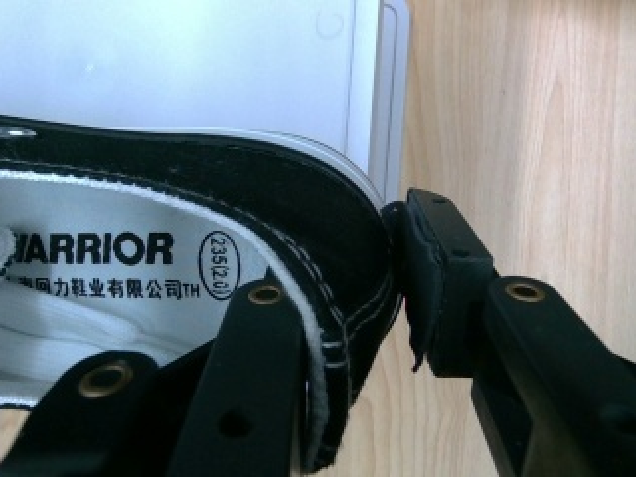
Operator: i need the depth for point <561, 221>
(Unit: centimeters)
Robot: ~30.3 cm.
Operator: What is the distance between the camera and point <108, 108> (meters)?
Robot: ~0.192 m.
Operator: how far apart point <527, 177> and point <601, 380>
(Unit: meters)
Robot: ~0.285 m.
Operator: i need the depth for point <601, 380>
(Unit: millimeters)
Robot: ~56 mm.
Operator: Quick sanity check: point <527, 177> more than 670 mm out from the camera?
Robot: No.
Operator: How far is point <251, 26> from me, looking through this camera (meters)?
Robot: ~0.175 m.
